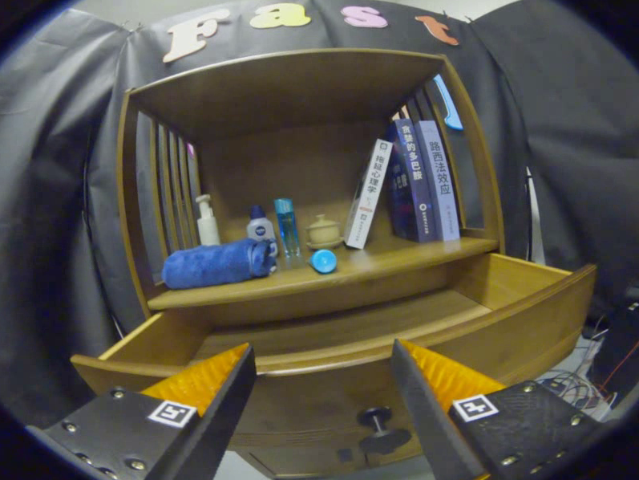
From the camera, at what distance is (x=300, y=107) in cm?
52.8

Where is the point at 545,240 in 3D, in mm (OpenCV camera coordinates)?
(950, -8, 799)

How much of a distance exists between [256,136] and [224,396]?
0.690 meters

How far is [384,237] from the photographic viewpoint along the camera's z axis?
0.600 m

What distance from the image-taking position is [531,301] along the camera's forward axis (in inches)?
5.99

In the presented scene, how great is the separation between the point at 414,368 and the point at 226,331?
407 millimetres

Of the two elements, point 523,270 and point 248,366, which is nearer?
point 248,366

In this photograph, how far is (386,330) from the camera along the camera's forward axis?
36.5cm

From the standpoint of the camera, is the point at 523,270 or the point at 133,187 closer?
the point at 523,270

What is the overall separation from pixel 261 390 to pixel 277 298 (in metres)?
0.307

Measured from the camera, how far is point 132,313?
2.037ft

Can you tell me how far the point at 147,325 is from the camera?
0.256 metres

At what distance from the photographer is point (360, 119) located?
2.092 ft

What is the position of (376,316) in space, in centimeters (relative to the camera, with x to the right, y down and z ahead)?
(9.5, 14.7, 41.7)

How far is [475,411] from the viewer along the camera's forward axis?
0.179ft

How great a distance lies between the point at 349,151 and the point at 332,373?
64.1cm

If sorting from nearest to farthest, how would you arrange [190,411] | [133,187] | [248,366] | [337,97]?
[190,411] → [248,366] → [133,187] → [337,97]

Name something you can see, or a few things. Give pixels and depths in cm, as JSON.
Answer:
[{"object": "rolled blue towel", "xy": [218, 262], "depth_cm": 35.5}, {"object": "blue cap", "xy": [323, 261], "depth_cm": 33.8}, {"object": "desk", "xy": [366, 265], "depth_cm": 35.6}, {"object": "drawer", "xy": [366, 325], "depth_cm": 39.1}]
